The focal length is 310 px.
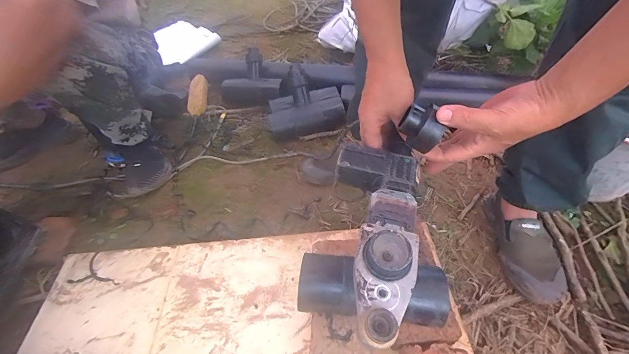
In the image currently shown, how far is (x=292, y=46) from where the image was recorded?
4.607 feet

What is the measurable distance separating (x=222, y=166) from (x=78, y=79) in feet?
1.326

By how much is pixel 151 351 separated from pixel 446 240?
0.625m

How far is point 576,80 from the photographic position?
311 mm

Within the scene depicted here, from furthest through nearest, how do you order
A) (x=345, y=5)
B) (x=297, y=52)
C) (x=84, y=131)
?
(x=297, y=52) > (x=345, y=5) > (x=84, y=131)

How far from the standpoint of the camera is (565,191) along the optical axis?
494mm

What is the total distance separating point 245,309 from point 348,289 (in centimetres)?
22.9

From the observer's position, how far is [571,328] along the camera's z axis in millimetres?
564

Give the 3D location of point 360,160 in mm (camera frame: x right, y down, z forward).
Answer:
(66, -23, 431)

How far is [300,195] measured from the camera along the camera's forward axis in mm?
790

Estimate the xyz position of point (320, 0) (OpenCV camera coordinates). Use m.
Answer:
(0.035, -0.964, 1.673)

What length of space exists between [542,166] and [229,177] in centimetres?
69.1

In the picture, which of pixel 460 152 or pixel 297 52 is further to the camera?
pixel 297 52

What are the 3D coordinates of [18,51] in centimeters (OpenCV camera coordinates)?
(-43.3, -18.3, 44.7)

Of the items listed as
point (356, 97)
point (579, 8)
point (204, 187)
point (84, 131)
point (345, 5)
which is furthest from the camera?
point (345, 5)

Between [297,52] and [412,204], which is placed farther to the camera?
[297,52]

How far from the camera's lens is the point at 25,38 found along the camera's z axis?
1.470 ft

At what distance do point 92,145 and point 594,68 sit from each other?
49.16 inches

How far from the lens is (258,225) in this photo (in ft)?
2.413

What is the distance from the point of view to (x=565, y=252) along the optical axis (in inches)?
25.46

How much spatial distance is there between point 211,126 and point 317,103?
1.208 ft

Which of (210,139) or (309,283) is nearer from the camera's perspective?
(309,283)

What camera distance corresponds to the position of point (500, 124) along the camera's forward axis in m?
0.340
